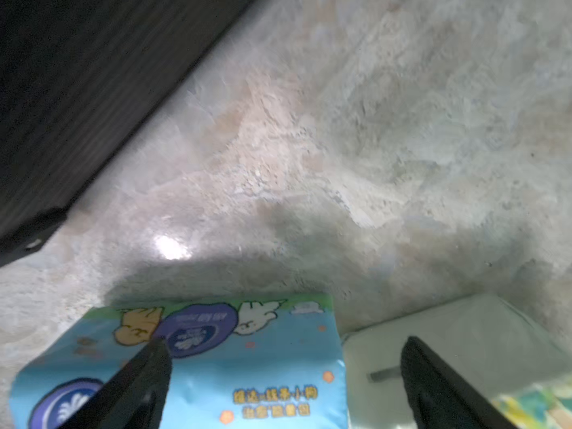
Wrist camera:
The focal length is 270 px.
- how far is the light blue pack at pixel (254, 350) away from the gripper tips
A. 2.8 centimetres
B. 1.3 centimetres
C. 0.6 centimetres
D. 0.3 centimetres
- A
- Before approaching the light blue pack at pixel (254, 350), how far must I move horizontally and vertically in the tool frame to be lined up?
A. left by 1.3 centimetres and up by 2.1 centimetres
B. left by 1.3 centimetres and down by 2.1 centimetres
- B
